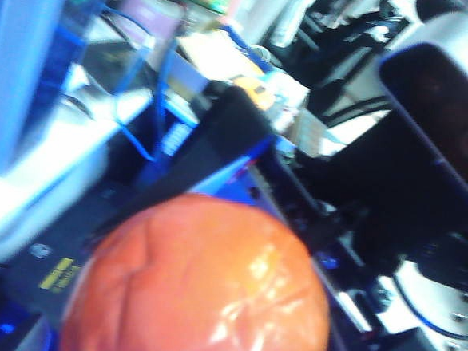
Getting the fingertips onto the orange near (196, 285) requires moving 0.004 meters to the right, 0.020 meters up and 0.007 meters back.
